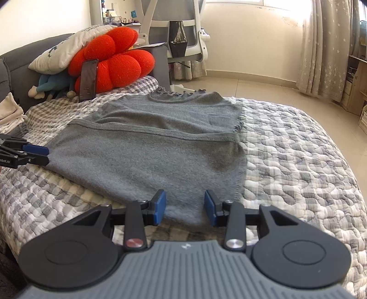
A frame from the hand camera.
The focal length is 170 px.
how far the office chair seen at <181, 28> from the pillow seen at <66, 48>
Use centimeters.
around 73.2 cm

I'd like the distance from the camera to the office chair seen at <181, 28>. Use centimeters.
around 89.8 cm

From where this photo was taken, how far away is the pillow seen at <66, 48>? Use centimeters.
around 48.4 cm

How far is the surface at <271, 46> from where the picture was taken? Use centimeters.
around 161.5 cm

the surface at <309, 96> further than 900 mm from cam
yes

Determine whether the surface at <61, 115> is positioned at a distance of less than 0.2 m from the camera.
no

